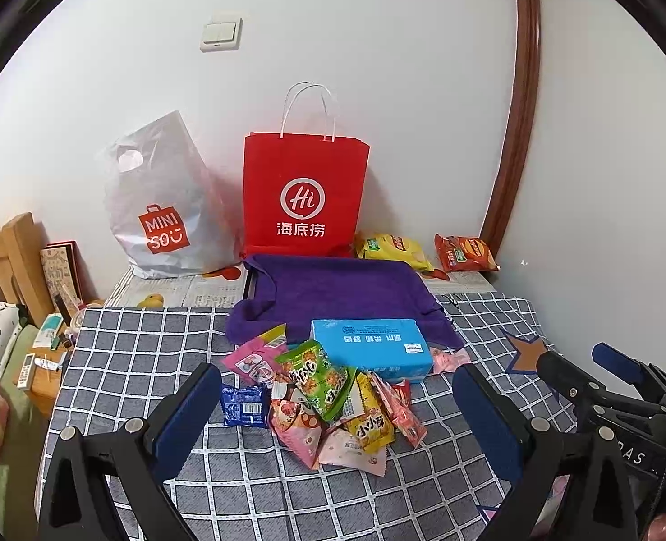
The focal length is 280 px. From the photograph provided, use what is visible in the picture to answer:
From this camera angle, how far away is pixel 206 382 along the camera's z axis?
89 millimetres

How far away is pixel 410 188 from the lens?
68.9 cm

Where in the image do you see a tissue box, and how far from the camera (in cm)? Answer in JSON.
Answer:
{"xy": [370, 347], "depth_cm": 34.1}

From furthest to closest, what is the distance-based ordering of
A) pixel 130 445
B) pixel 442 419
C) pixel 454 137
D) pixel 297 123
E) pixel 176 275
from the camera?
pixel 454 137, pixel 297 123, pixel 176 275, pixel 442 419, pixel 130 445

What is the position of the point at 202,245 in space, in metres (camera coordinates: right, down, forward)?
(-0.251, -0.050, 0.491)

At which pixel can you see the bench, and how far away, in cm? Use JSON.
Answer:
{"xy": [131, 347], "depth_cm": 33.4}

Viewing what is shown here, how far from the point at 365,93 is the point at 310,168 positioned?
260 millimetres

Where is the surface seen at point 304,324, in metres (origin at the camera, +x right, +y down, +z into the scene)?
(-0.042, 0.078, 0.396)

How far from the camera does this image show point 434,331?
1.424 feet

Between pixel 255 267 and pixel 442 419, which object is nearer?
pixel 442 419

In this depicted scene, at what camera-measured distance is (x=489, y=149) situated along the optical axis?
2.170 feet

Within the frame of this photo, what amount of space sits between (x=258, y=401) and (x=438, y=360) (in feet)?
0.873

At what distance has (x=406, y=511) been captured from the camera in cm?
20.4

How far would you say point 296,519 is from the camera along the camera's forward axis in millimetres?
190

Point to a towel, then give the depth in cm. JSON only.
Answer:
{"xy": [338, 289], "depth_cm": 54.1}

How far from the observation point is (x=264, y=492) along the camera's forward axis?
21.0cm

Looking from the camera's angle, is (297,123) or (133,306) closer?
(133,306)

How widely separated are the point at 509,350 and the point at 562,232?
1.194 feet

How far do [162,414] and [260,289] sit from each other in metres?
0.441

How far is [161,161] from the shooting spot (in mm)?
365
